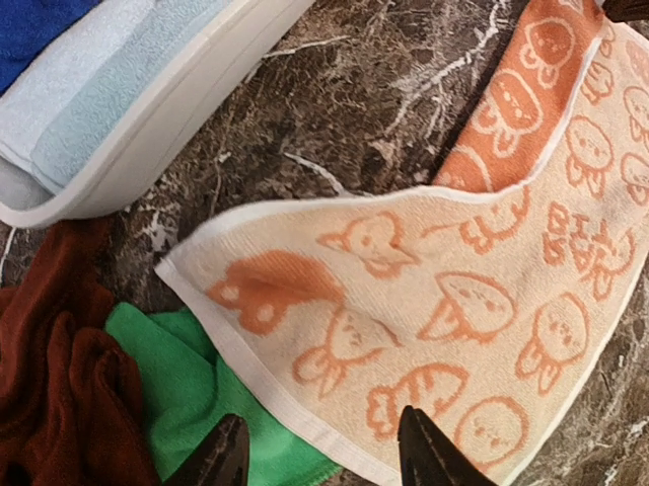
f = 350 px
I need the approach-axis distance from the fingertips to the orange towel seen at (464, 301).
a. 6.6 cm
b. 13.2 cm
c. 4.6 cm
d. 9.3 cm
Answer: d.
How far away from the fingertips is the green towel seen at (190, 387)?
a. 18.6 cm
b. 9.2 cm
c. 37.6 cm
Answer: b.
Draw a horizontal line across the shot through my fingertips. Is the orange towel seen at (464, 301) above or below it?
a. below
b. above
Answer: b.
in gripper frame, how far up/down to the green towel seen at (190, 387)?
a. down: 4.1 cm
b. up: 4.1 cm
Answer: a.
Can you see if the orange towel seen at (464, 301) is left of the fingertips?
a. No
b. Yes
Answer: a.
